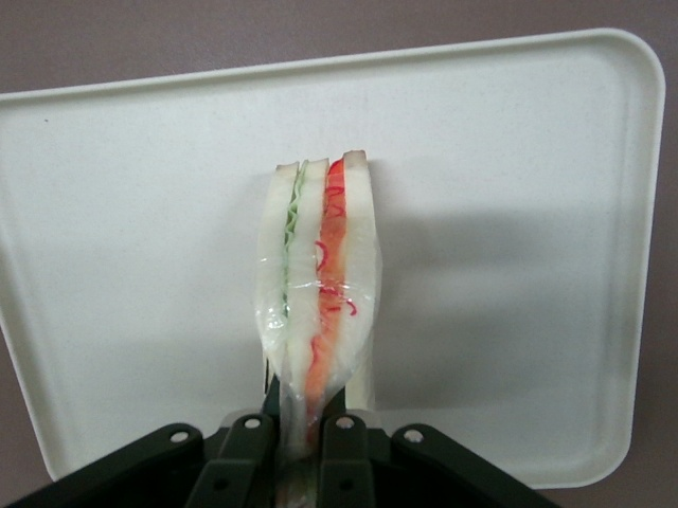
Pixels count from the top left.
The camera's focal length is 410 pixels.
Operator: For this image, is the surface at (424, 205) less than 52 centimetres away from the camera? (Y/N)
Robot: Y
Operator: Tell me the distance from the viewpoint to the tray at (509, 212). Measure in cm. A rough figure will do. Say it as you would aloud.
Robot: Twenty-three centimetres
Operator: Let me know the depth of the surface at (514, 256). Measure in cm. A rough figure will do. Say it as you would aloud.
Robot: Twenty-four centimetres
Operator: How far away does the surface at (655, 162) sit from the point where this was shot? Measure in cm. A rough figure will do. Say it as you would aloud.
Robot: Twenty-two centimetres
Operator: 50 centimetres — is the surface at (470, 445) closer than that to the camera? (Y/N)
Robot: Y
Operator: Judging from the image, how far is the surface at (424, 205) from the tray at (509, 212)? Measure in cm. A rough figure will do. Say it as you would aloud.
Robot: Five centimetres
